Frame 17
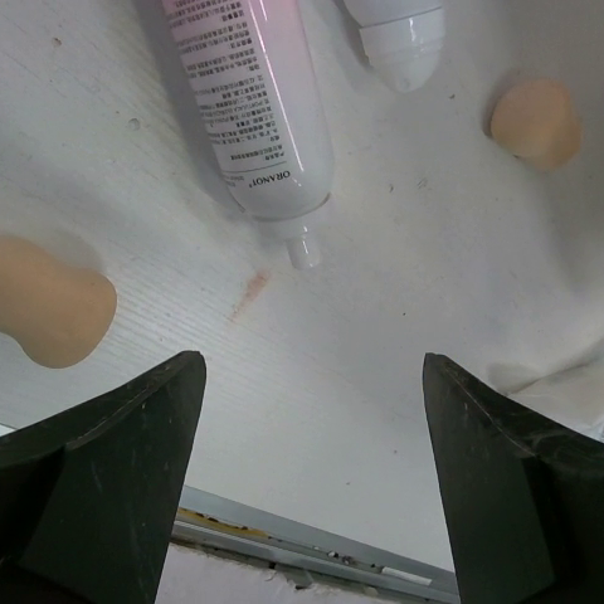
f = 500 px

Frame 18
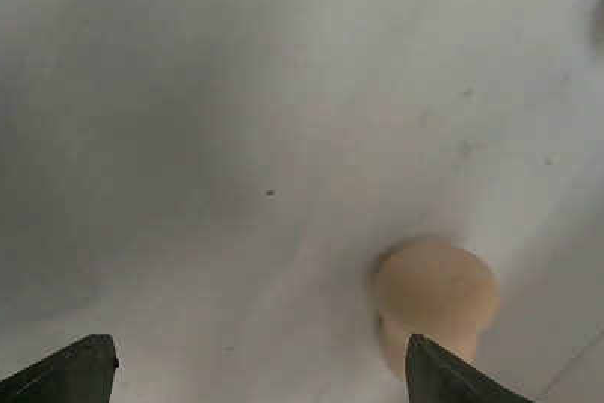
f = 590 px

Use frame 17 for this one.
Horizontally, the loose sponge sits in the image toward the left.
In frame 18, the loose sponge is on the right.
